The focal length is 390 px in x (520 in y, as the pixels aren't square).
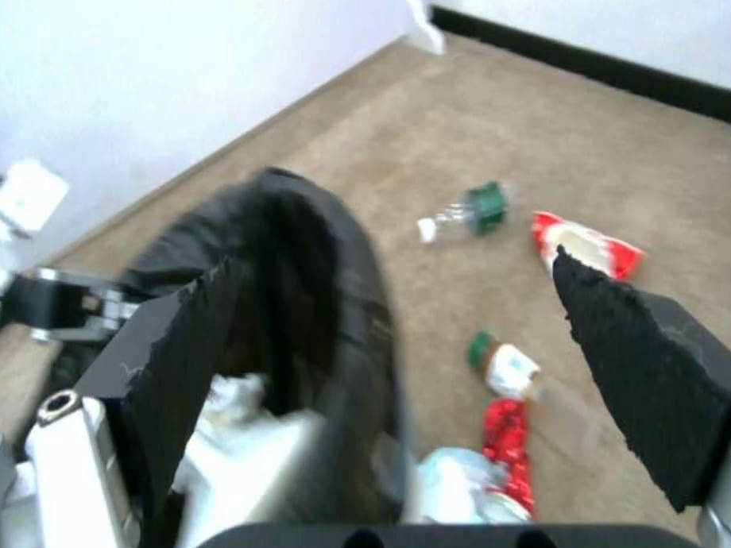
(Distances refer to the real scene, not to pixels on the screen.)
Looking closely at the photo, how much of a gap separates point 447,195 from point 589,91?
0.459 m

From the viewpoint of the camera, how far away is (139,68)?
0.751 m

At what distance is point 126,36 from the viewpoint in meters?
0.719

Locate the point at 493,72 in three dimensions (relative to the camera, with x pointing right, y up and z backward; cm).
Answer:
(34.3, 40.3, -102.0)

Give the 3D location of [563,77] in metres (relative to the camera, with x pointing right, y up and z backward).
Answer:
(0.505, 0.375, -0.969)

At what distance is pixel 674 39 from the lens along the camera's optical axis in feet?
2.625

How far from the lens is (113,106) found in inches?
29.28

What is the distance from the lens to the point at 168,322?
0.285ft

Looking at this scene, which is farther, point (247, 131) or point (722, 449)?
point (247, 131)

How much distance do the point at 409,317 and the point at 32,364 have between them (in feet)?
2.044

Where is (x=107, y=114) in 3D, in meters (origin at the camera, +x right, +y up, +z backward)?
(-0.497, 0.231, -0.742)

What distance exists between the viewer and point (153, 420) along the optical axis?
0.079 metres

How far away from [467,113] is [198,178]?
64.6cm

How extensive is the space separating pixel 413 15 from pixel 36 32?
0.898m

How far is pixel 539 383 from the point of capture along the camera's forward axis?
48.7 cm

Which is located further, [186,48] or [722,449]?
[186,48]

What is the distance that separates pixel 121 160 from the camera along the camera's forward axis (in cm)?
78.7

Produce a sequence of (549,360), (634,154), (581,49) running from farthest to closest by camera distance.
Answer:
(581,49)
(634,154)
(549,360)

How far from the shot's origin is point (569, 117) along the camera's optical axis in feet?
2.847

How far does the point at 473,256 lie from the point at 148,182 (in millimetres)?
693

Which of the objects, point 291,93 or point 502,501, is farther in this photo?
point 291,93

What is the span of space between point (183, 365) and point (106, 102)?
83.1 centimetres

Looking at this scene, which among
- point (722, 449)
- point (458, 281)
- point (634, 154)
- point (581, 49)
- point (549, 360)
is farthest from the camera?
point (581, 49)
